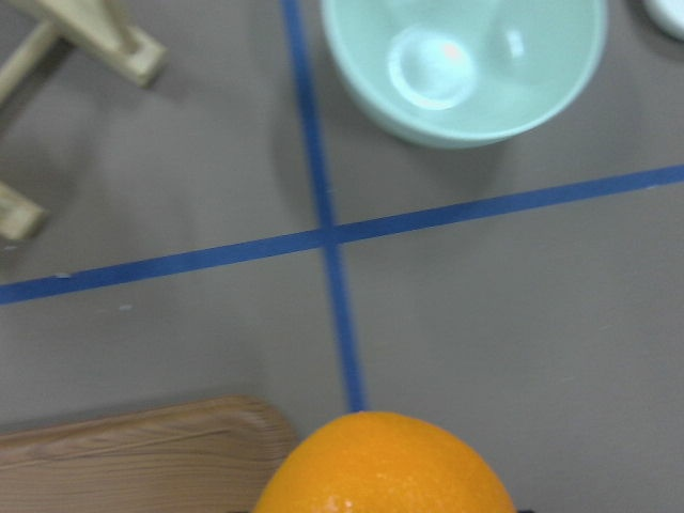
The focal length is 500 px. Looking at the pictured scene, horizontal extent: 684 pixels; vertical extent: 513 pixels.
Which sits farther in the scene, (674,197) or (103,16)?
(674,197)

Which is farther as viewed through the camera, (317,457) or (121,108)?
(121,108)

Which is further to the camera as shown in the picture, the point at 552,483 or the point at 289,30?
the point at 289,30

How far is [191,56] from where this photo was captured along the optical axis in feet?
0.91

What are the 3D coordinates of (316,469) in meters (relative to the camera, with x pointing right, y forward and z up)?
(-0.007, 0.139, -0.059)

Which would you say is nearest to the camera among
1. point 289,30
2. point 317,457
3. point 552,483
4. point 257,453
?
point 317,457

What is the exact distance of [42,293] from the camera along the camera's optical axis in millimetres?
252

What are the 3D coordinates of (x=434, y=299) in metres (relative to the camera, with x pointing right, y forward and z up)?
(0.050, 0.269, -0.022)

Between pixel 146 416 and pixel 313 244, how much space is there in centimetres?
11.8

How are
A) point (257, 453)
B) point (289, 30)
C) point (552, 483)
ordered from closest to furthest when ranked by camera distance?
point (257, 453) → point (552, 483) → point (289, 30)

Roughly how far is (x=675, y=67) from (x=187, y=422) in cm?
34.6

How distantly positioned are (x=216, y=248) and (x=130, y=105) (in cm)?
9.2

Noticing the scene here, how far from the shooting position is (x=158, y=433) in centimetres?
23.4

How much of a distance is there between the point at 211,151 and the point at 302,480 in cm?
18.8

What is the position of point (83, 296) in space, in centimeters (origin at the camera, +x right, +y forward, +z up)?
(-13.2, 25.3, -1.9)

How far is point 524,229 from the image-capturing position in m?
0.28

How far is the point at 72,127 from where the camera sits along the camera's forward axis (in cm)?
26.5

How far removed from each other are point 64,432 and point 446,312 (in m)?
0.20

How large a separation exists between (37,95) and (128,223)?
86 mm

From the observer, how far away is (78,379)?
247 millimetres

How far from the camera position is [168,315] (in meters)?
0.26

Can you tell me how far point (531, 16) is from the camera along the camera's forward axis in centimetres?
26.7

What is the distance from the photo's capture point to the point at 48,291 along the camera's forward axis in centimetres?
25.2
